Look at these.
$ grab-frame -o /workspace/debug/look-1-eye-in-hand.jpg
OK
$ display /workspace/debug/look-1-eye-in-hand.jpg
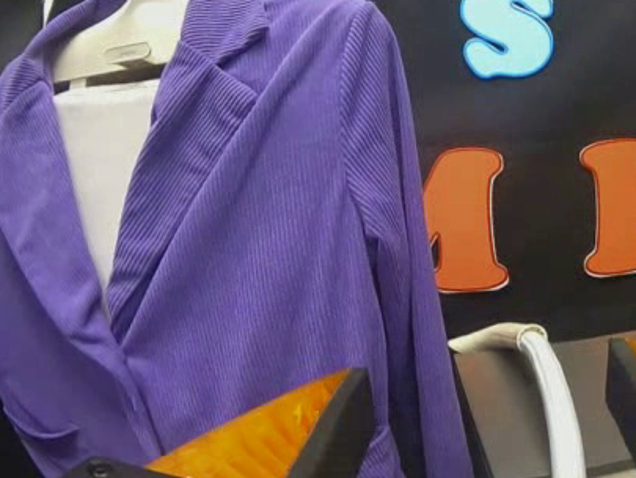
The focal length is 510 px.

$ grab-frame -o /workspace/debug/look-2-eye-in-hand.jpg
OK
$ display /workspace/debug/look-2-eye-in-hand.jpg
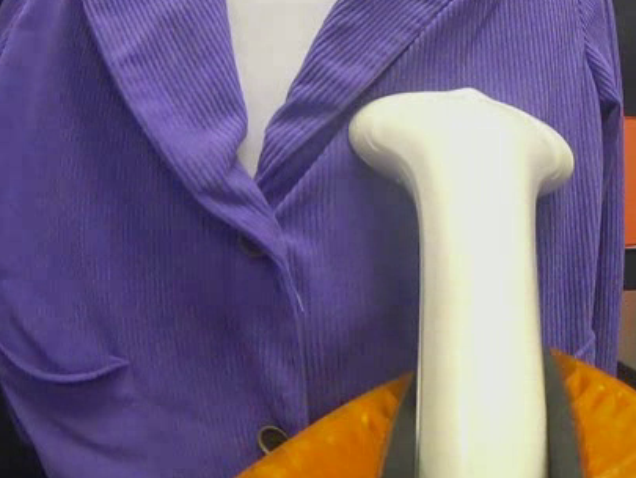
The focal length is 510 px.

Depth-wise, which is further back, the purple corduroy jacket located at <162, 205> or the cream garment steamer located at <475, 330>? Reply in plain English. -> The purple corduroy jacket.
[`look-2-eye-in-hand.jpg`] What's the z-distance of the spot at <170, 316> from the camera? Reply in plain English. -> It's roughly 26.4 cm from the lens.
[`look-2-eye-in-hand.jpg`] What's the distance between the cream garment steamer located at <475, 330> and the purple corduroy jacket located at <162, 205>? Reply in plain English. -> About 18.5 cm.
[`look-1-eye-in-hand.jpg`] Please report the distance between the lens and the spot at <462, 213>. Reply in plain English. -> It's roughly 93.8 cm from the lens.
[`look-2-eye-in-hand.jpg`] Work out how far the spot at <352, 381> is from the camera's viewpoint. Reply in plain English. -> It's about 25.2 cm away.
